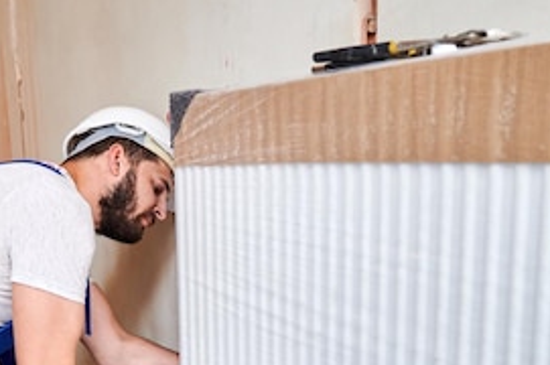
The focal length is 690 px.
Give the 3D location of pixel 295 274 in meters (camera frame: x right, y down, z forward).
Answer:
(0.02, 0.10, 0.77)

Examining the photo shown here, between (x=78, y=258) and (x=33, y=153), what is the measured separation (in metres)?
1.20

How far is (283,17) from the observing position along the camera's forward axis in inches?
45.2

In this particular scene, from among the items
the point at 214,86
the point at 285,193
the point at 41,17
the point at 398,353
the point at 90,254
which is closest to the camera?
the point at 398,353

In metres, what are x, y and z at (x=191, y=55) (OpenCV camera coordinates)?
(-0.16, -0.24, 1.38)

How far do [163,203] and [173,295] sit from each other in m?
0.26

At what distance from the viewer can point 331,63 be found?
2.53ft

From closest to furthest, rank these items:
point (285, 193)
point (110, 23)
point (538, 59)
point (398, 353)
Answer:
point (538, 59)
point (398, 353)
point (285, 193)
point (110, 23)

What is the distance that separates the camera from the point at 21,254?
3.54 ft

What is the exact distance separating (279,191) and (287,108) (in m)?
0.09

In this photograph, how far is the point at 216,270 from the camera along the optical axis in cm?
90

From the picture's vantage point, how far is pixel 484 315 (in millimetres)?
567

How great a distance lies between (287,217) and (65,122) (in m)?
1.32

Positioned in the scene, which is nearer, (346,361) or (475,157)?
(475,157)

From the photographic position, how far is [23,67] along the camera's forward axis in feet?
7.22

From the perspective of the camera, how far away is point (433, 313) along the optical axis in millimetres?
611

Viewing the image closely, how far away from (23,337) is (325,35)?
66cm

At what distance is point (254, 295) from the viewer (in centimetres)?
84

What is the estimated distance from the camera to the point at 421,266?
0.62 m

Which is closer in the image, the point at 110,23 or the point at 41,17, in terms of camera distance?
the point at 110,23

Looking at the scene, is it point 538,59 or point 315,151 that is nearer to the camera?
point 538,59

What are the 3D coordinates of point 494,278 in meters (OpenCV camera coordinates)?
(0.18, 0.08, 0.56)

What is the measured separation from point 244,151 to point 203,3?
606 millimetres
